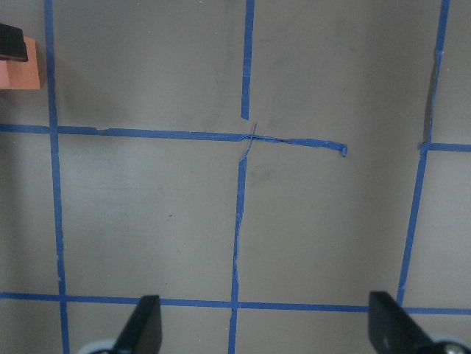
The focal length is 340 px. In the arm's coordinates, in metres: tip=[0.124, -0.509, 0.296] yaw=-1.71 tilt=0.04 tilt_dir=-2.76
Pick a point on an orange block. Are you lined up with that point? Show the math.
Orange block: at (18, 75)
Spot straight below the gripper: (243, 191)
Offset right in the picture ≈ -0.252 m
Offset up in the picture ≈ 0.147 m
Picture right, in the arm's axes = (cos(yaw), sin(yaw)) = (cos(-1.71), sin(-1.71)) = (-0.139, -0.990)
Picture up, in the arm's axes = (-sin(yaw), cos(yaw)) = (0.990, -0.139)
Move = offset right × picture right + offset up × picture up = -0.252 × (-0.139, -0.990) + 0.147 × (0.990, -0.139) = (0.181, 0.229) m
Goal = tip + move = (0.124, -0.509) + (0.181, 0.229) = (0.305, -0.280) m
Distance to move = √(0.181² + 0.229²) = 0.292 m
Lined up (within 0.02 m)? 0.292 ≥ 0.02, so no
